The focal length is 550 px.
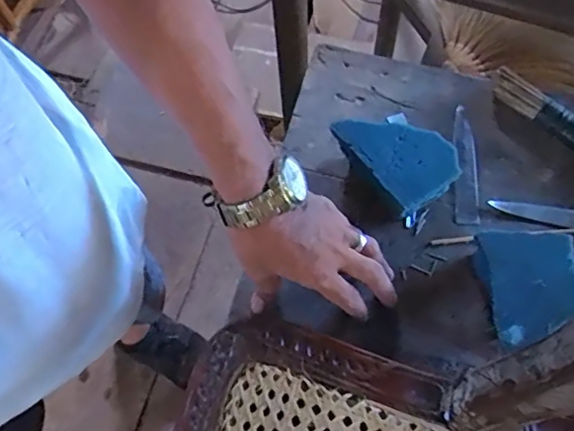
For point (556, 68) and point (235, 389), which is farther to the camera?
point (556, 68)

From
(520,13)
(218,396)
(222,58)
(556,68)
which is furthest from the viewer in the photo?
(556,68)

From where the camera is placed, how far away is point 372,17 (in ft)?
5.39

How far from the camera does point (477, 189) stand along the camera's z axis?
22.22 inches

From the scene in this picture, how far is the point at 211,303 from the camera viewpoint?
1.20m

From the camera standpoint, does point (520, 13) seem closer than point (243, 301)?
No

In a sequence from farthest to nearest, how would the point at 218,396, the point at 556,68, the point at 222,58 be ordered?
1. the point at 556,68
2. the point at 218,396
3. the point at 222,58

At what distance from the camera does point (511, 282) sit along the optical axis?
18.81 inches

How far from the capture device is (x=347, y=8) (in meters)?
1.73

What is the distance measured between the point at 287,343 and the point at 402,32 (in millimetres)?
1248

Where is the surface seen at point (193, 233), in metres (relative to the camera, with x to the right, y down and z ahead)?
(-0.221, 0.043, 1.327)

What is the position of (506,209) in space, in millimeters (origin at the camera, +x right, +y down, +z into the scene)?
(226, -7, 557)

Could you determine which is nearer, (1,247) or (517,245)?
(1,247)

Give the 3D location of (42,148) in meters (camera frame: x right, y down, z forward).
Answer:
(-0.138, -0.038, 0.324)

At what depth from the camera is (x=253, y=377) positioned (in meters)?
0.47

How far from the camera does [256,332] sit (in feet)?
1.60

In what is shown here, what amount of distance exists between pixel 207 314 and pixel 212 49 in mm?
892

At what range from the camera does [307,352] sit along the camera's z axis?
1.552ft

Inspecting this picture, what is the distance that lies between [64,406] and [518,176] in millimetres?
986

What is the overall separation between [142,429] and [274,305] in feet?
2.46

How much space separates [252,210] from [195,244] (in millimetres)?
920

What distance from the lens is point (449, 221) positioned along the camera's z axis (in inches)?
21.90

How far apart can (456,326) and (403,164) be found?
16.1cm
